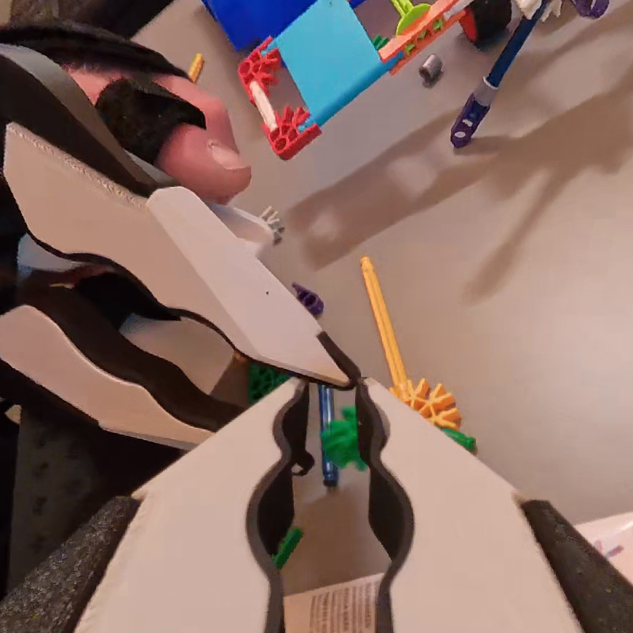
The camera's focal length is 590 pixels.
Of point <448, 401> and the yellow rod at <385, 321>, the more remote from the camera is the yellow rod at <385, 321>.
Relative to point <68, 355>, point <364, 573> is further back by 3.2 centimetres.
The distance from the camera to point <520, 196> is 27.6 centimetres.
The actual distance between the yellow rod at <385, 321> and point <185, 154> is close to 11.6 centimetres.
